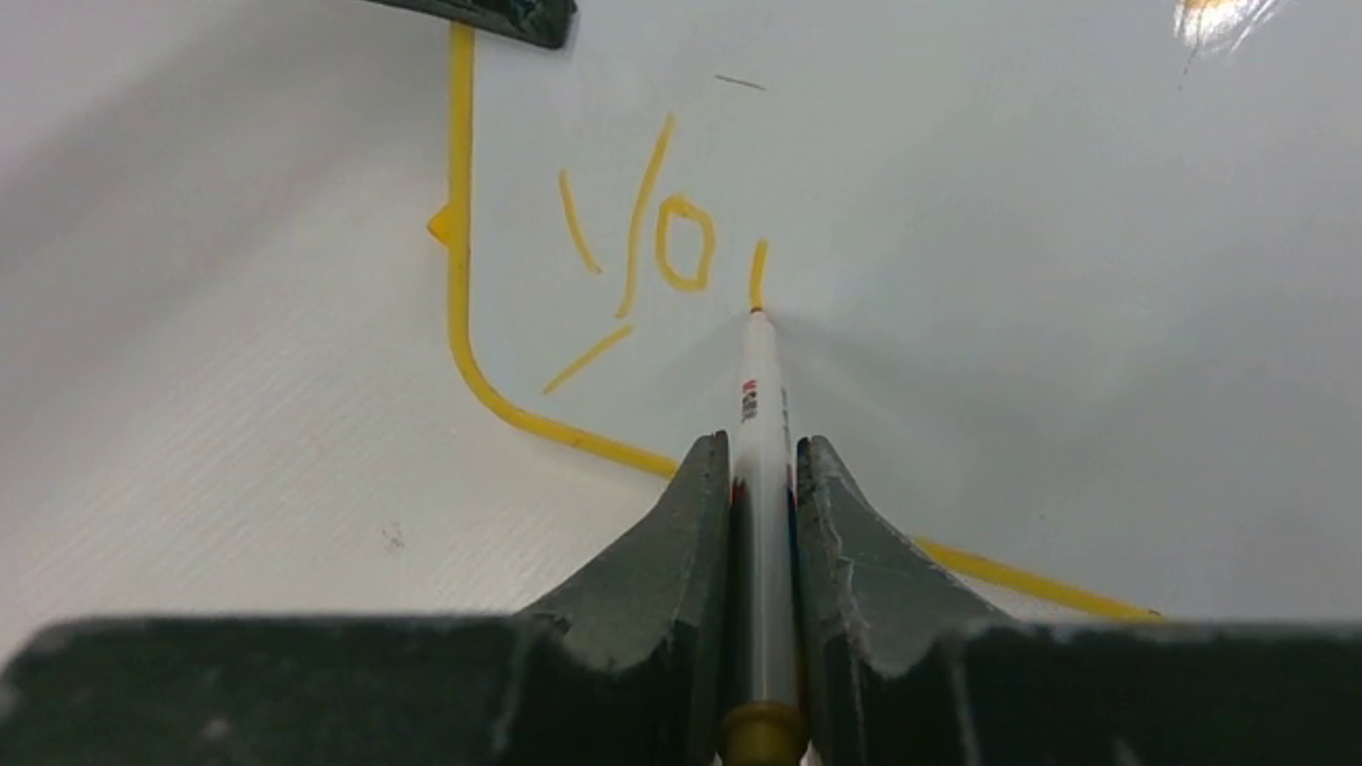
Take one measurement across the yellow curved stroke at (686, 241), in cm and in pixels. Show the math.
Actual size ≈ 2.3 cm
Opposite edges: (686, 197), (686, 291)
Size in pixels = 291 - 197 = 94 px
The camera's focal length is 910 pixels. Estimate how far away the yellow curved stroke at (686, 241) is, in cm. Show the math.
Depth = focal length · actual size / size in pixels = 910 · 2.3 / 94 = 22.3 cm
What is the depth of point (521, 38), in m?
0.203
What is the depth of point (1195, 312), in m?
0.193
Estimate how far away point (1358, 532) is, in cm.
20.4
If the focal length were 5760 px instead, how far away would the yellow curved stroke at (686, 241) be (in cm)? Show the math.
Depth = focal length · actual size / size in pixels = 5760 · 2.3 / 94 = 140.9 cm
